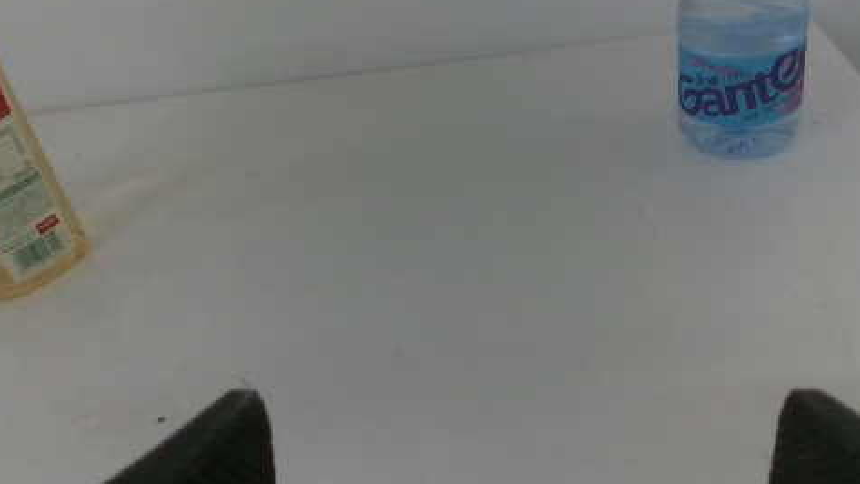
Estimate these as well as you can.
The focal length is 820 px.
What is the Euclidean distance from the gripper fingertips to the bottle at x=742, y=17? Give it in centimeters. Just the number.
34.9

